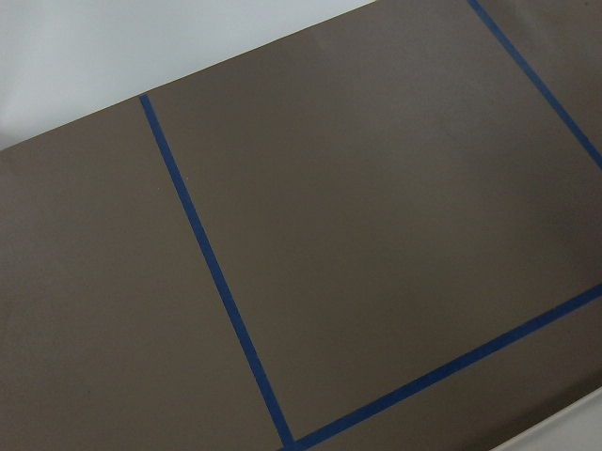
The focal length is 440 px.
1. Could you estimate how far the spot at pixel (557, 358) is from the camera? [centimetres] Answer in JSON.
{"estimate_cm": 38.7}
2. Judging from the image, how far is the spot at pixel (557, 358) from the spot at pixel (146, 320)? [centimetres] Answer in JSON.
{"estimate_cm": 37.4}
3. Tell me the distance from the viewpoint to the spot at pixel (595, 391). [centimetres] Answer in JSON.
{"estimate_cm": 37.2}
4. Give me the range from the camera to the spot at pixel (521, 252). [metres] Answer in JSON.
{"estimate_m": 0.420}
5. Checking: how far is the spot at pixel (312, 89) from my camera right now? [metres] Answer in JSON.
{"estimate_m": 0.486}
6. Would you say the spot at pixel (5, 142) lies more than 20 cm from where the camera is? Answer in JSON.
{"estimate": true}
